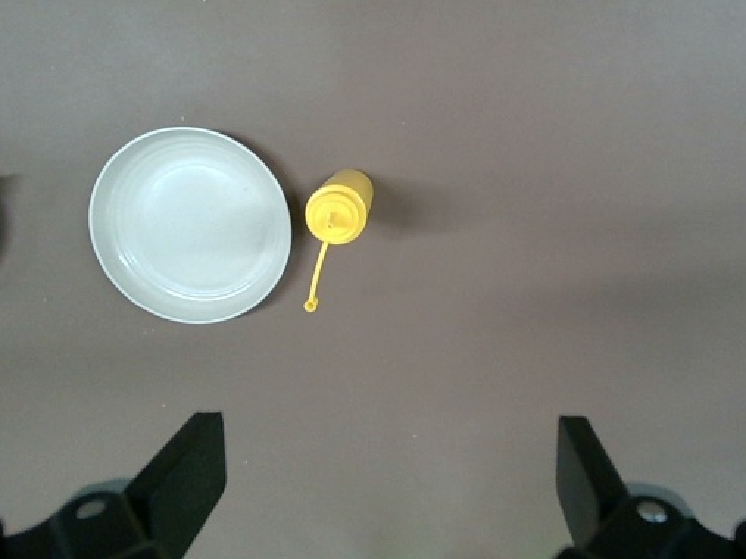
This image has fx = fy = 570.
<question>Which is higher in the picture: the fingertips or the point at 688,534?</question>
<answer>The fingertips.</answer>
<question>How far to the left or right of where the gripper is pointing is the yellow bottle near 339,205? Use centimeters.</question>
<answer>Left by 5.8 cm.</answer>
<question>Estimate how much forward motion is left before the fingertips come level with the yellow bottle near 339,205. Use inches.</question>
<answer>About 10.8 in.</answer>
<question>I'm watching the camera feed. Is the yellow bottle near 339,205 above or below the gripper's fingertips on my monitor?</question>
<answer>Above.</answer>
